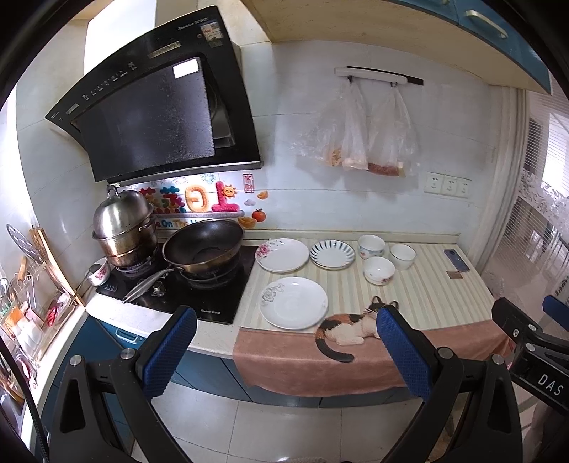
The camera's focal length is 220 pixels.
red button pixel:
Not in frame.
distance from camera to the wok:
77.2cm.
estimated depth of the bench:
Not found.
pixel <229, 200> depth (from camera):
84.7cm.
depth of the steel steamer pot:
61.3cm.
